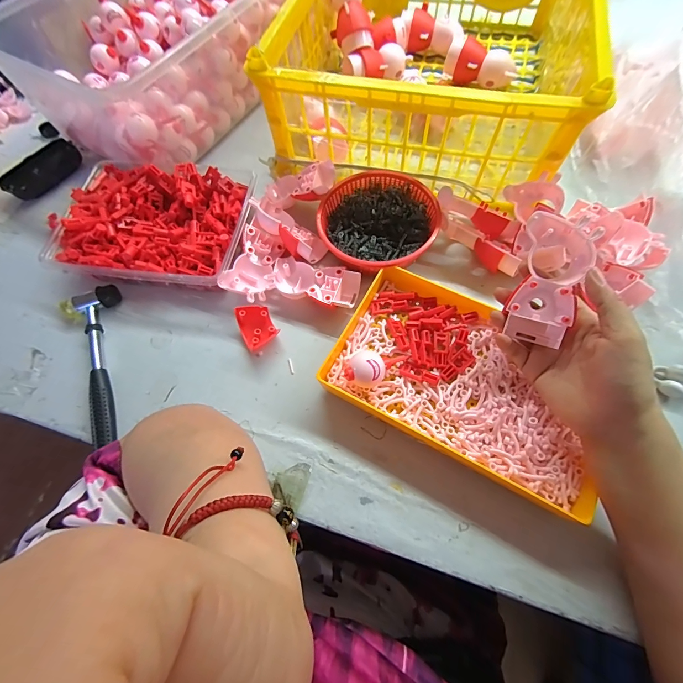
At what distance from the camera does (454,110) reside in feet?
1.082

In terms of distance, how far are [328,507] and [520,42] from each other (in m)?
0.763

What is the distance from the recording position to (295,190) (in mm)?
417

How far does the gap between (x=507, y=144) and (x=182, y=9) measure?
49.3 centimetres

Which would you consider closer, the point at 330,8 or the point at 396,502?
the point at 396,502

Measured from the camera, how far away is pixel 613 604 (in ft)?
0.846

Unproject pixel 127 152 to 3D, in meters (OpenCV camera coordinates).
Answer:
(-0.279, -0.247, 0.435)

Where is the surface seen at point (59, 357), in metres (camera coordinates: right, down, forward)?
(-0.321, 0.019, 0.380)

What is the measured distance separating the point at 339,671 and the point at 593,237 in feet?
1.253

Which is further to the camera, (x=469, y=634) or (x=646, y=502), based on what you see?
(x=469, y=634)

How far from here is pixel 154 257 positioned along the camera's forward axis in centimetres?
38.2

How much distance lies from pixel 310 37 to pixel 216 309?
0.393m

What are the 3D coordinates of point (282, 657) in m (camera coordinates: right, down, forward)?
(-0.012, 0.063, 0.067)

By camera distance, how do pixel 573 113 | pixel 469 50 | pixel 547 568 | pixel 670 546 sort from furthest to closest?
pixel 469 50 > pixel 573 113 > pixel 547 568 > pixel 670 546

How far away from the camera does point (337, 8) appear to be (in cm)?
48.2

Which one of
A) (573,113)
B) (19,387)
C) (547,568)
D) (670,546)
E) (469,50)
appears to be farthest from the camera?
(469,50)

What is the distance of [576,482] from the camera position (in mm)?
278

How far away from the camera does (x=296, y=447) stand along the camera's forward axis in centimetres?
32.4

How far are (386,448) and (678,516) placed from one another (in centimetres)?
20.8

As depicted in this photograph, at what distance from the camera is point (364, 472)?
0.312m

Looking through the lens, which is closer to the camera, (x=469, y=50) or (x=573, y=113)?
(x=573, y=113)

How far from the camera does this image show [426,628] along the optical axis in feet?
1.205

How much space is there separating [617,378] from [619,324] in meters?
0.038
